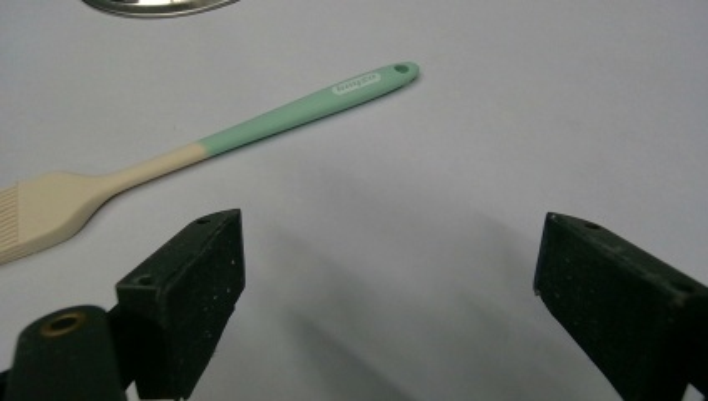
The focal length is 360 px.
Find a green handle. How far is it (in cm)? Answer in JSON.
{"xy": [354, 91], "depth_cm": 16.9}
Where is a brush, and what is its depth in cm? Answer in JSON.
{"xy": [50, 204], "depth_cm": 14.4}
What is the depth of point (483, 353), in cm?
11.0
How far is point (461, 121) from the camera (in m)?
0.163
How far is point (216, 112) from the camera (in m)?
0.171
